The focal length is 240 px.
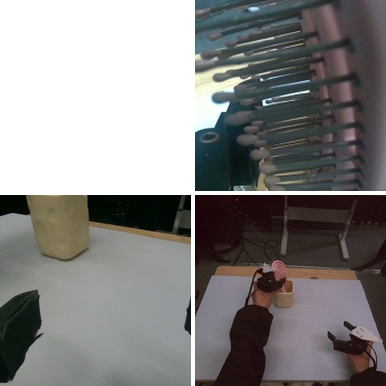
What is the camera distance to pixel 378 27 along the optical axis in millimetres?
43

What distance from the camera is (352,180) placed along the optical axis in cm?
6.9

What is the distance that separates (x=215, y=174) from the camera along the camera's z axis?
6.0 centimetres

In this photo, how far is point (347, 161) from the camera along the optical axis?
0.065 meters

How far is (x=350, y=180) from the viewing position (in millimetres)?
69

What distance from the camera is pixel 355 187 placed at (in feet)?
0.229

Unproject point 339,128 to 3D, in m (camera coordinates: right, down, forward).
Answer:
(0.012, 0.008, 0.060)

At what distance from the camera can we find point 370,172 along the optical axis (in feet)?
0.210

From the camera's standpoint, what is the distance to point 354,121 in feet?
0.190

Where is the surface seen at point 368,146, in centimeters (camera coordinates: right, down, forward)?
(1.8, 1.2, 5.9)

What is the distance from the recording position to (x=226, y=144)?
0.072 m

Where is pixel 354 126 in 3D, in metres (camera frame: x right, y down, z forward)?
(0.015, 0.007, 0.058)
